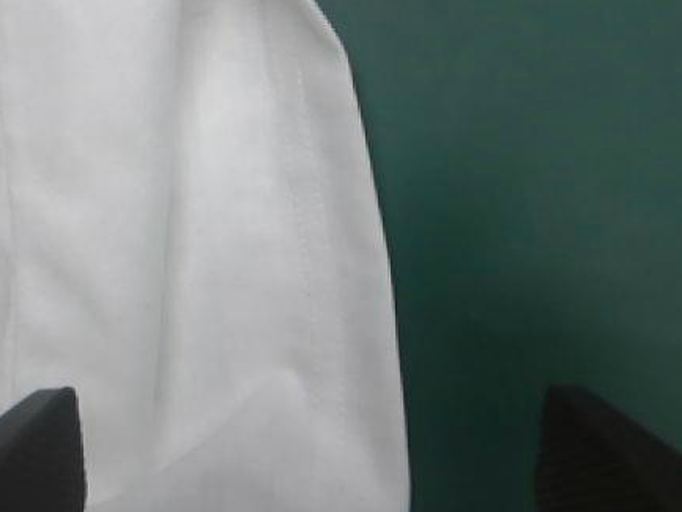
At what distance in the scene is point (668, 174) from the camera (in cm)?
17.7

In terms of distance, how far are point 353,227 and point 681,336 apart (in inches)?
2.99

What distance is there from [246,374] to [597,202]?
89 mm

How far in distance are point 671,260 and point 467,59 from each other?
0.064 m

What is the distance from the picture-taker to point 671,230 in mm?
177

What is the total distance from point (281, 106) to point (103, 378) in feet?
0.259

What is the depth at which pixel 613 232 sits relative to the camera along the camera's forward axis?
0.586 ft

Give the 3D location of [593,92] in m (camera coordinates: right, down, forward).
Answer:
(0.056, -0.037, 0.177)

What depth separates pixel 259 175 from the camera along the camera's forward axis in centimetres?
18.2

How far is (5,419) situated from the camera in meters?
0.104

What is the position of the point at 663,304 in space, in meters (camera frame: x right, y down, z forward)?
(0.071, 0.011, 0.178)

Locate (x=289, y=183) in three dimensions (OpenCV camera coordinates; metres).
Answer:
(-0.012, -0.017, 0.182)

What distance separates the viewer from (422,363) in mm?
185

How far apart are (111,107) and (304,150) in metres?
0.046

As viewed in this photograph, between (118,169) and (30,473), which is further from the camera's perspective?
(118,169)

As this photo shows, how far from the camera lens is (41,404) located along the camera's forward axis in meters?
0.109

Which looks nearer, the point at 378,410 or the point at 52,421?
the point at 52,421

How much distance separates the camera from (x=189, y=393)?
7.26 inches

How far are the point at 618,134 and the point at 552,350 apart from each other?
51mm

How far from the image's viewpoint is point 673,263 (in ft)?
0.583
